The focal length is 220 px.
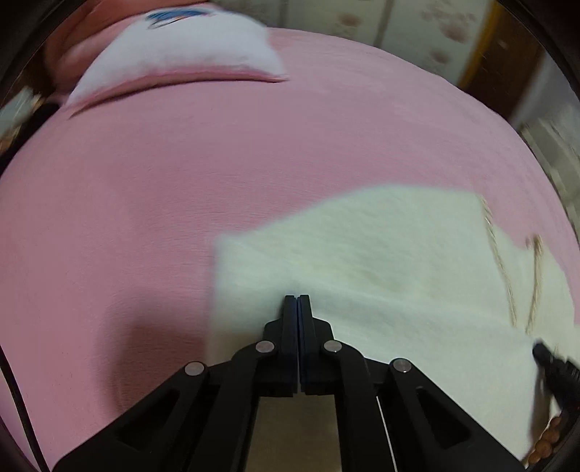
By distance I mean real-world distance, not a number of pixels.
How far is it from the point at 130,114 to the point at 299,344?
266 millimetres

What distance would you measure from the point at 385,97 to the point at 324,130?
17.4 cm

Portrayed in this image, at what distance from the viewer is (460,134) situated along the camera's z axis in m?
0.25

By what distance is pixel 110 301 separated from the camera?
0.328 ft

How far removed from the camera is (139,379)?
8.7 cm

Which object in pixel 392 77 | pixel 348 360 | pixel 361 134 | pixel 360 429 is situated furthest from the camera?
pixel 392 77

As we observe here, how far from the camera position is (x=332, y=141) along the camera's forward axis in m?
0.17

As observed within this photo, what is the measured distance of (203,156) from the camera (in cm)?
14.2

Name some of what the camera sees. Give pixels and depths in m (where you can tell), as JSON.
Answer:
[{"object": "cream fleece garment", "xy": [380, 261]}, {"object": "pink bed", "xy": [181, 181], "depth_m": 0.130}]

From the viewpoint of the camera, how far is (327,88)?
232mm

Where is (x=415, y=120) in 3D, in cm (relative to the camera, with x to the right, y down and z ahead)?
(16.8, -16.7, 22.7)

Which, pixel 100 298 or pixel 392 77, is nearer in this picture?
pixel 100 298

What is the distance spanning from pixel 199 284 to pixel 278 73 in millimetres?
295

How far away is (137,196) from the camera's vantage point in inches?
4.82

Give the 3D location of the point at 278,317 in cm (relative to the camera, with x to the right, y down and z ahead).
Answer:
(-0.6, 3.6, 11.2)

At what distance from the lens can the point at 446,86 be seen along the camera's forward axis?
0.47 metres

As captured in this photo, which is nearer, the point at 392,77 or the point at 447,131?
the point at 447,131

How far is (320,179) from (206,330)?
117 millimetres
